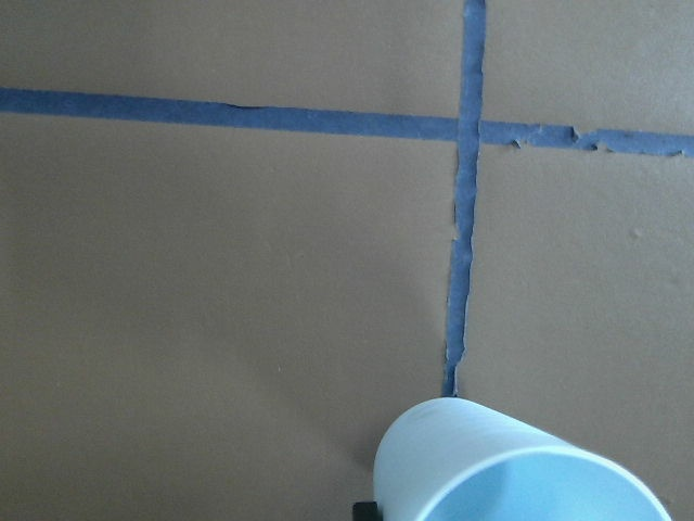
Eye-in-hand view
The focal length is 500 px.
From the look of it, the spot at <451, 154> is 22 centimetres from the camera.
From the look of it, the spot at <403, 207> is 22 centimetres from the camera.
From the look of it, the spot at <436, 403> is 22 centimetres from the camera.
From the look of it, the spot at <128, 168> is 21 centimetres from the camera.
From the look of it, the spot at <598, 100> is 22 centimetres from the camera.
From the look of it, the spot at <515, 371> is 22 centimetres from the camera.
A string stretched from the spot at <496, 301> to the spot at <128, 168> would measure 17 centimetres.
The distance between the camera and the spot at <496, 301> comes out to 22 centimetres.
